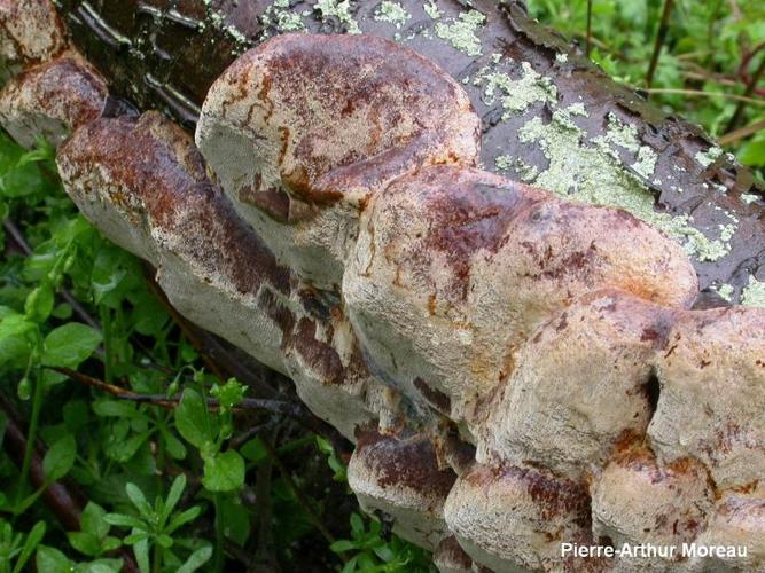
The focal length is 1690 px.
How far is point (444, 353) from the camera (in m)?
0.33
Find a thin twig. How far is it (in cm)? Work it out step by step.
Location: (177, 399)
Endpoints: (51, 369), (303, 413)
Span in the image = √((303 − 51)² + (413 − 369)²) = 256 px
Real span ≈ 6.7 cm
Distance = focal length × real span / span in the image = 1690 × 6.7 / 256 = 44.2 cm
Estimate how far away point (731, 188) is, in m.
0.37
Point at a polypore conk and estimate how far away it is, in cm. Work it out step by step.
Location: (488, 276)
Endpoints: (346, 304), (677, 245)
Span in the image = √((677 − 346)² + (304 − 245)²) = 336 px
Real span ≈ 6.4 cm
Distance = focal length × real span / span in the image = 1690 × 6.4 / 336 = 32.2 cm
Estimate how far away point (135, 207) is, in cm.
39.2
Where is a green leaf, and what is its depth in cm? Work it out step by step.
Location: (193, 418)
Endpoints: (187, 389), (198, 447)
Span in the image = √((198 − 187)² + (447 − 389)²) = 59 px
Real span ≈ 1.4 cm
Distance = focal length × real span / span in the image = 1690 × 1.4 / 59 = 40.1 cm
